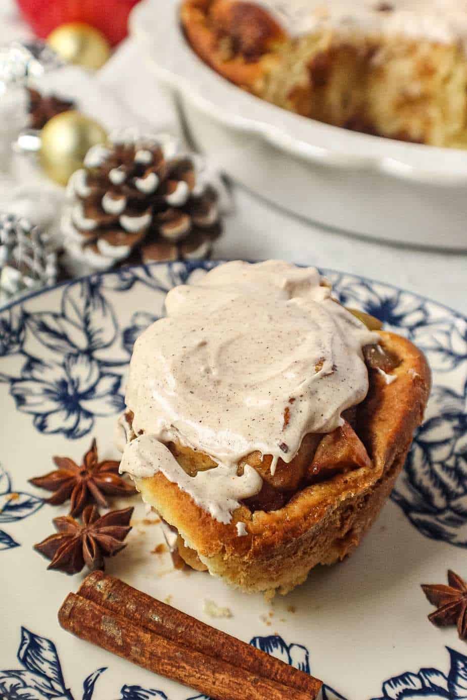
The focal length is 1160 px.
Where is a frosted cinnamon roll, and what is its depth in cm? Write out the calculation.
Location: (269, 422)
Endpoints: (266, 591), (272, 260)
Span in pixels = √((272 − 266)² + (591 − 260)²) = 331 px
Actual span ≈ 8.5 cm
Depth = focal length × actual span ÷ span in pixels = 1160 × 8.5 ÷ 331 = 29.8 cm
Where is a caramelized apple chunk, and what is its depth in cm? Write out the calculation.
Location: (337, 454)
Endpoints: (307, 476), (359, 439)
Span in pixels = √((359 − 307)² + (476 − 439)²) = 64 px
Actual span ≈ 1.6 cm
Depth = focal length × actual span ÷ span in pixels = 1160 × 1.6 ÷ 64 = 29.0 cm
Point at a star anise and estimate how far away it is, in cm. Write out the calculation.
Location: (84, 482)
Endpoints: (31, 483), (127, 482)
Span in pixels = √((127 − 31)² + (483 − 482)²) = 96 px
Actual span ≈ 2.7 cm
Depth = focal length × actual span ÷ span in pixels = 1160 × 2.7 ÷ 96 = 32.6 cm
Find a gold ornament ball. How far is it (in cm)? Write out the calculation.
Location: (68, 143)
Endpoints: (47, 174), (87, 117)
Span in pixels = √((87 − 47)² + (174 − 117)²) = 70 px
Actual span ≈ 2.8 cm
Depth = focal length × actual span ÷ span in pixels = 1160 × 2.8 ÷ 70 = 46.4 cm
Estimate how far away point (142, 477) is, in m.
0.293
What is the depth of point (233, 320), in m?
0.315
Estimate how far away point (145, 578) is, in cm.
30.8
